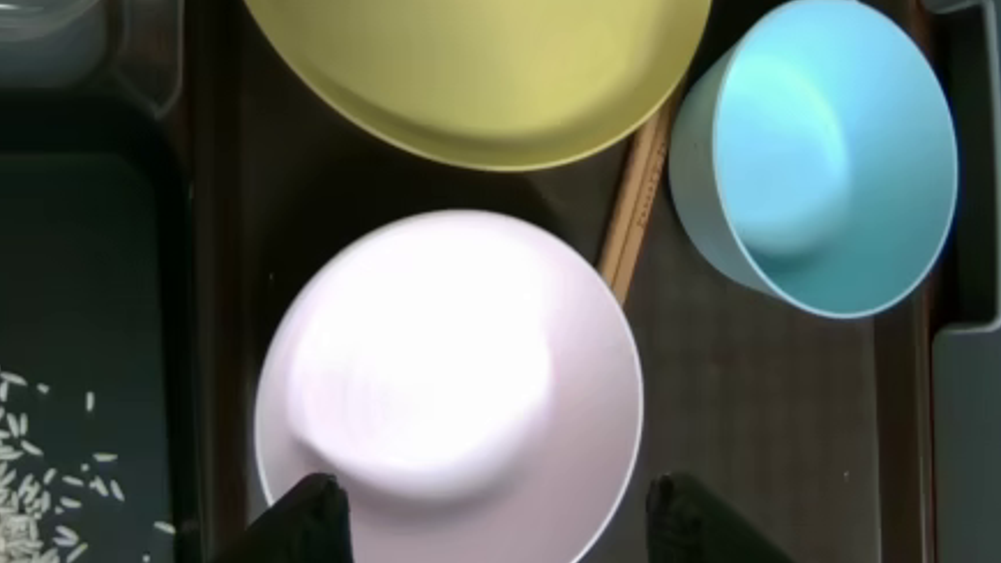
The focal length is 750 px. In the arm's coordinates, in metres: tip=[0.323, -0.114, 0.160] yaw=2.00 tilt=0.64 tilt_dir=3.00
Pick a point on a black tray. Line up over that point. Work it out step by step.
Black tray: at (12, 194)
Spot straight below the gripper: (310, 386)
Error right in the image ≈ -0.086 m
Error up in the image ≈ 0.057 m
Image right, in the arm's axes = (cos(yaw), sin(yaw)) = (cos(2.00), sin(2.00)) = (-0.416, 0.909)
Image up, in the arm's axes = (-sin(yaw), cos(yaw)) = (-0.909, -0.416)
Move = error right * image right + error up * image up = -0.086 * (-0.416, 0.909) + 0.057 * (-0.909, -0.416) = (-0.016, -0.102) m
Target = tip + move = (0.323, -0.114) + (-0.016, -0.102) = (0.307, -0.216) m
Distance to move = sqrt((-0.016)^2 + (-0.102)^2) = 0.103 m
Lined up to begin with (within 0.02 m)? 0.103 >= 0.02, so no
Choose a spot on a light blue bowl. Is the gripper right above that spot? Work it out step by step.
Light blue bowl: at (813, 137)
Spot straight below the gripper: (310, 386)
Error right in the image ≈ 0.214 m
Error up in the image ≈ 0.099 m
Image right, in the arm's axes = (cos(yaw), sin(yaw)) = (cos(2.00), sin(2.00)) = (-0.416, 0.909)
Image up, in the arm's axes = (-sin(yaw), cos(yaw)) = (-0.909, -0.416)
Move = error right * image right + error up * image up = 0.214 * (-0.416, 0.909) + 0.099 * (-0.909, -0.416) = (-0.179, 0.153) m
Target = tip + move = (0.323, -0.114) + (-0.179, 0.153) = (0.144, 0.039) m
Distance to move = sqrt((-0.179)^2 + 0.153^2) = 0.235 m
Lined up (within 0.02 m)? 0.235 >= 0.02, so no
